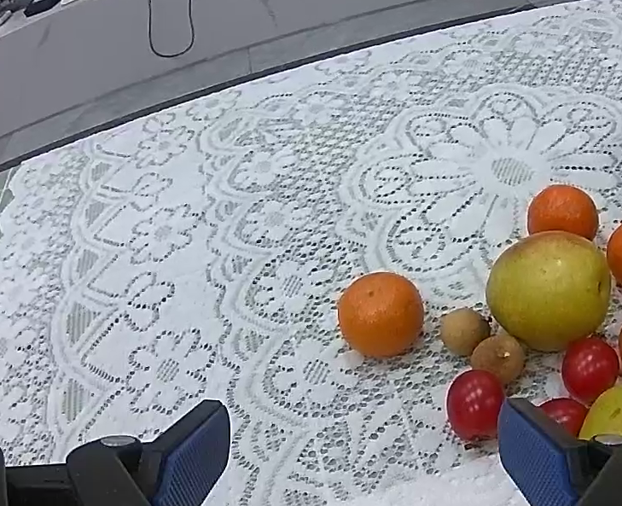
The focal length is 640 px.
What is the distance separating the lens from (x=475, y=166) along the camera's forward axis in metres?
0.45

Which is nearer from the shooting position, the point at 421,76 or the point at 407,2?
the point at 421,76

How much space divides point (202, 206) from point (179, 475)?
0.41 m

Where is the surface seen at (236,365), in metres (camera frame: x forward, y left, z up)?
(0.376, 0.045, -0.067)

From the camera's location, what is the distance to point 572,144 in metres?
0.45

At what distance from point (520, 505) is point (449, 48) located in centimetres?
47.2

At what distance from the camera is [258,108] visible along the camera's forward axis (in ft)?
1.99

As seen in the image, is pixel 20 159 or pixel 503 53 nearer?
pixel 503 53

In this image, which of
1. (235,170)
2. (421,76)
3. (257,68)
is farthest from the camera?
(257,68)

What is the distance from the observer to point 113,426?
1.194 feet

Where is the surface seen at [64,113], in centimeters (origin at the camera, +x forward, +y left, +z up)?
(180.4, 75.3, 41.9)

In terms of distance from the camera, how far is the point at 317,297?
0.40m

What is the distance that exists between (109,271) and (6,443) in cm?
15.7

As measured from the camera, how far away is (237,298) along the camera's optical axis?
418 mm

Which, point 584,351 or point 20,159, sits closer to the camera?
point 584,351

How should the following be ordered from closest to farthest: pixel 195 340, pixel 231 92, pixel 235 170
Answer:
1. pixel 195 340
2. pixel 235 170
3. pixel 231 92

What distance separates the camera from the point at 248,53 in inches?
68.60

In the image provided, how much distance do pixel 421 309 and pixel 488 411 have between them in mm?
75

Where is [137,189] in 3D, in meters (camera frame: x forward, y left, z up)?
(0.556, 0.156, 0.056)

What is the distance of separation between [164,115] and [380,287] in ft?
1.32

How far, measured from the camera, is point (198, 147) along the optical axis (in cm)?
58.3

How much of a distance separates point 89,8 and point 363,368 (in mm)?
1621

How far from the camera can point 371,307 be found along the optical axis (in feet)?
1.10
